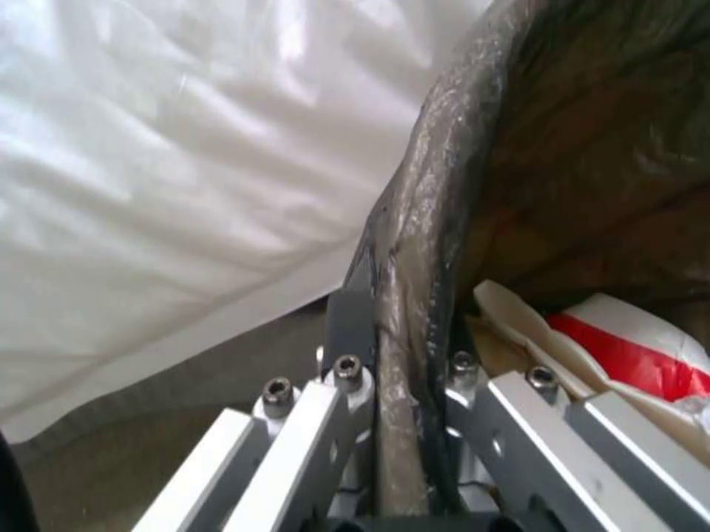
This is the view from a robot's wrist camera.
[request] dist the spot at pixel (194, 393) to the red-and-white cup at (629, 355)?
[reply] About 576mm.
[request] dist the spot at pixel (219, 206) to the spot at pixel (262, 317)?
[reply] About 107mm.
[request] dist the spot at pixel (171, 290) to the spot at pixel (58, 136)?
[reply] About 117mm.
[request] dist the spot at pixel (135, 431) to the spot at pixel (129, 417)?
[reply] About 26mm.
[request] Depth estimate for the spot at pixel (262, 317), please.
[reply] About 365mm.
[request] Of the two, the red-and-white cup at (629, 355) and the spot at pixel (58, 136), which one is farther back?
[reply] The spot at pixel (58, 136).
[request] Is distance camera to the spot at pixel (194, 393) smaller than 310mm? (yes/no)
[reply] No.
